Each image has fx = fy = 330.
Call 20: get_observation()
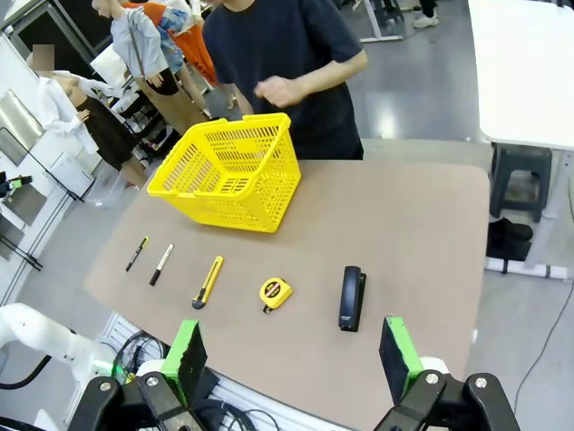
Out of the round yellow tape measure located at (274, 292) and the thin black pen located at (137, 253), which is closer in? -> The round yellow tape measure.
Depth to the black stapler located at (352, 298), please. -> 22.3in.
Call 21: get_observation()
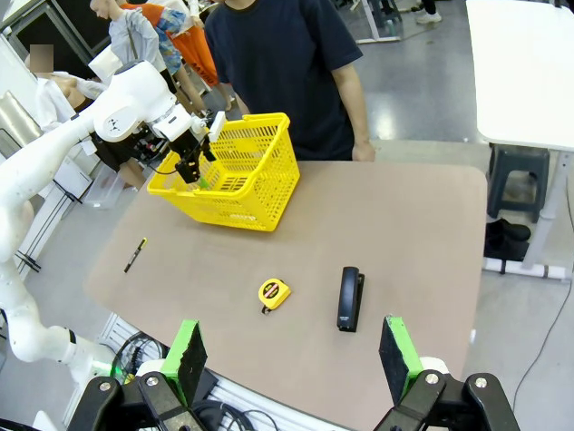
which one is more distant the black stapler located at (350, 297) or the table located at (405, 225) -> The table.
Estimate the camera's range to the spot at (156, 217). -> 41.5in.
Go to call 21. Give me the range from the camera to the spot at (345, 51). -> 32.0in.
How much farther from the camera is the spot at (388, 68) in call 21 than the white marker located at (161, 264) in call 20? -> 71.0in.
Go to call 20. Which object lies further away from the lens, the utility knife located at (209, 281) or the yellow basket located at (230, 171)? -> The yellow basket.
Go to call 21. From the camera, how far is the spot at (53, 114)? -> 71.2in.
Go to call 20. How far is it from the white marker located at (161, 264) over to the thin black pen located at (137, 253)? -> 6.0in.
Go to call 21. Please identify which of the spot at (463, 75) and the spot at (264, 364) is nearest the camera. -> The spot at (264, 364).
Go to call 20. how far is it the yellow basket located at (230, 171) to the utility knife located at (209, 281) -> 14.6in.
